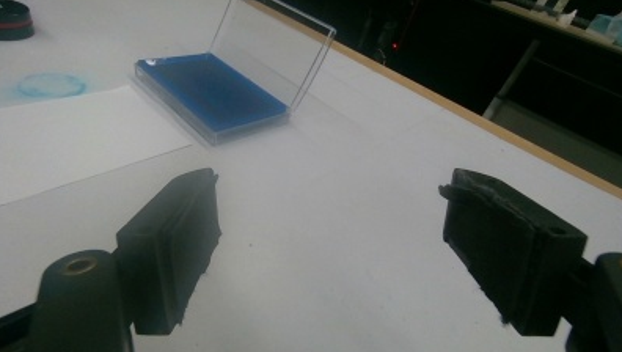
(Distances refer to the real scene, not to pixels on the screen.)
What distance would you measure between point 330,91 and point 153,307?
0.377 m

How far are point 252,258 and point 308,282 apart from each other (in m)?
0.037

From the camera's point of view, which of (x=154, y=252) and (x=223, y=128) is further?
(x=223, y=128)

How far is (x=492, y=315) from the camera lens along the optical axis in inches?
8.46

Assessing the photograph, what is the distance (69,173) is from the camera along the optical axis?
8.64 inches

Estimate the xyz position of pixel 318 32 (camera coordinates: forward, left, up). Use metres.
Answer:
(0.316, -0.006, 0.132)

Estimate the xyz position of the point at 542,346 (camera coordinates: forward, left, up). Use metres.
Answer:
(0.206, -0.140, -0.103)

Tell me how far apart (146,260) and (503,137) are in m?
0.514

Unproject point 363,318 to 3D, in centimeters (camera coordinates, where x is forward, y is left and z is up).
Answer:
(19.1, -3.0, -8.0)

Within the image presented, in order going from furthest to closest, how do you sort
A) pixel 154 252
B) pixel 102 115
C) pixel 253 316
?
pixel 102 115, pixel 253 316, pixel 154 252

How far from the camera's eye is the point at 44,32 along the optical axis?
0.361 metres

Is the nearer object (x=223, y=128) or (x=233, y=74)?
(x=223, y=128)

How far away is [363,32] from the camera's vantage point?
1792 millimetres

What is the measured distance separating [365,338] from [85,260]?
0.156 m

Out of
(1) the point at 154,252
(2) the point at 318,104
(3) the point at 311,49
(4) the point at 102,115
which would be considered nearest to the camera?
(1) the point at 154,252

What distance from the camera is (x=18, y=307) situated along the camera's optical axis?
0.498 feet

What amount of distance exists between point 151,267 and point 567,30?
4.529ft

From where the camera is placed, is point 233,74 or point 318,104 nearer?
point 233,74

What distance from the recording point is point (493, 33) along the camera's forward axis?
155.3cm

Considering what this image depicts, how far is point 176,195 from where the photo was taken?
8.1 centimetres

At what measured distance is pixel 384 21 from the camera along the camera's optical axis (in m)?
1.833

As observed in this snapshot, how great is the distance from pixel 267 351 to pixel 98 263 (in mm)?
124

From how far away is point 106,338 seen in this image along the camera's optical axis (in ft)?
0.155
